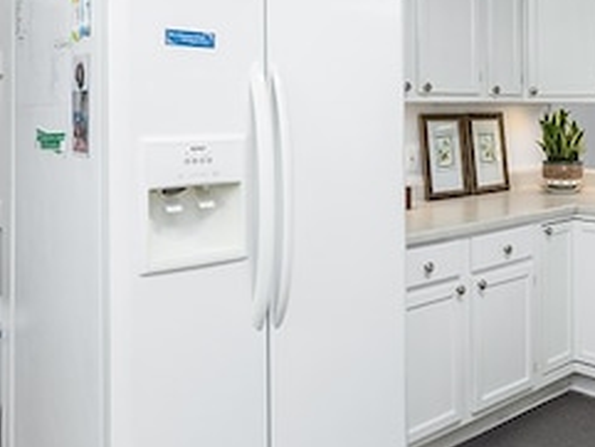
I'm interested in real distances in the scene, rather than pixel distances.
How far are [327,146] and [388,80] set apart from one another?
304mm

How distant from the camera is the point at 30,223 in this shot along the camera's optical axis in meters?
2.35

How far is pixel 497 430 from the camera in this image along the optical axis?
10.0 ft

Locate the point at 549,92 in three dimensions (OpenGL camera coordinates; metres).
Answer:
(1.28, 0.66, -3.52)

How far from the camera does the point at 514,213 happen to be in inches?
118

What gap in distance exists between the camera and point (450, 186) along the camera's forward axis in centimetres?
352

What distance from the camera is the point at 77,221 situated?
6.60ft

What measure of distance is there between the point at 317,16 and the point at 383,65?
276mm

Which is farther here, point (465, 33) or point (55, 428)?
point (465, 33)

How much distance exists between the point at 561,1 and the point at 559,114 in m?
0.61

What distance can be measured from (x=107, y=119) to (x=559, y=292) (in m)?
2.20

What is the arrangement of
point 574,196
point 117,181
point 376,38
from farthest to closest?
1. point 574,196
2. point 376,38
3. point 117,181

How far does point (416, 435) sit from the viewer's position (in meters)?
2.76

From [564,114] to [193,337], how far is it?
2.45 meters

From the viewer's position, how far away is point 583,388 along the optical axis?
334 cm

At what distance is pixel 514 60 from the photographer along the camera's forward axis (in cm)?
344

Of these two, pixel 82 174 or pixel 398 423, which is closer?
pixel 82 174

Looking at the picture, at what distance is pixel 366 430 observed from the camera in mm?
2315

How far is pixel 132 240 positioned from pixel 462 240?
1.37 metres

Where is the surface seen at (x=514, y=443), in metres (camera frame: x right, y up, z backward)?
(0.87, -0.86, -2.95)

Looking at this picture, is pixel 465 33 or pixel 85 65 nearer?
pixel 85 65

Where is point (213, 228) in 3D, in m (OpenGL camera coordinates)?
(-0.20, 0.00, -2.00)

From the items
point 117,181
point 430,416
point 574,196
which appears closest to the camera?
point 117,181
